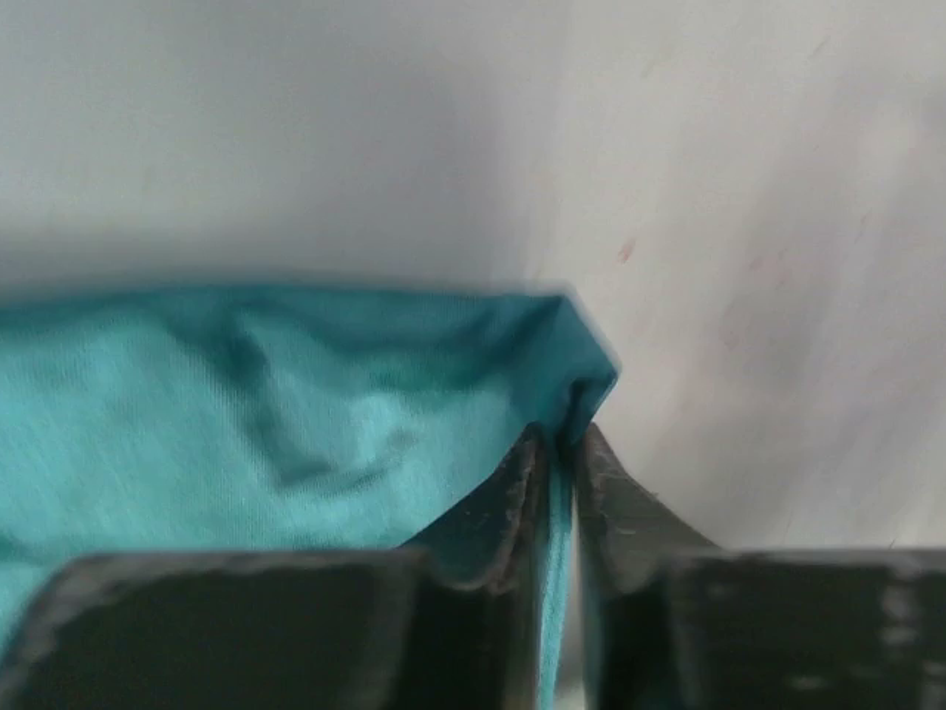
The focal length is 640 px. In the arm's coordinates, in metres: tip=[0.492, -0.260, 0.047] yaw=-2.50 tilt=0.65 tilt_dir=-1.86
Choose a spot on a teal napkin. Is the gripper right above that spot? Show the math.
Teal napkin: pixel (231, 417)
Spot straight below the gripper: (519, 393)
Offset right in the image ≈ -0.065 m
Offset up in the image ≈ 0.011 m (measured in the arm's xy plane; from this camera angle, the point appears below the landing spot)
Image right, in the arm's axes = (cos(yaw), sin(yaw)) = (cos(-2.50), sin(-2.50)) = (-0.801, -0.598)
Image up, in the arm's axes = (-sin(yaw), cos(yaw)) = (0.598, -0.801)
Move = offset right × image right + offset up × image up = -0.065 × (-0.801, -0.598) + 0.011 × (0.598, -0.801) = (0.059, 0.030) m
Target = tip + move = (0.492, -0.260) + (0.059, 0.030) = (0.551, -0.230) m
Length of the move = √(0.059² + 0.030²) = 0.066 m
Lined up (within 0.02 m)? 0.066 ≥ 0.02, so no
